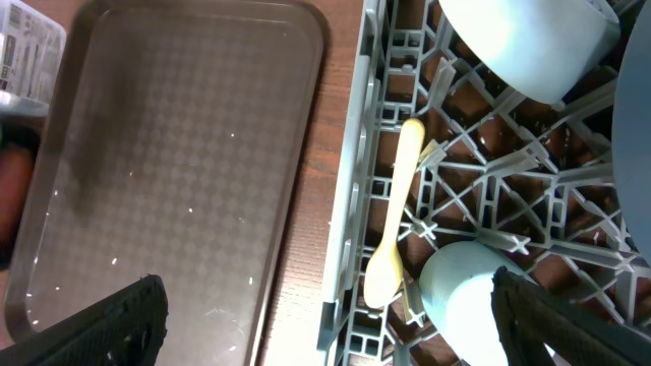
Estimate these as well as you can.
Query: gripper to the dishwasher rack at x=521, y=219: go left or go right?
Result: right
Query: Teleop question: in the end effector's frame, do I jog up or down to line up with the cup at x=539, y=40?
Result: up
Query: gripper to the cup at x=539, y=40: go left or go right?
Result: right
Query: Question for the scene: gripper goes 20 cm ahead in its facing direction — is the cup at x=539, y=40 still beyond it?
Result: Nope
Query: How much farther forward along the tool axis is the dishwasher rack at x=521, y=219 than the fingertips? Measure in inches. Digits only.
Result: 6.3
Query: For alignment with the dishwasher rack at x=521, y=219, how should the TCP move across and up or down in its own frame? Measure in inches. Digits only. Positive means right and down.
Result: [6.3, 2.6]
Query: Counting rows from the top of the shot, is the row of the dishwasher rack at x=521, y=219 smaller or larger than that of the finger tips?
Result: Smaller
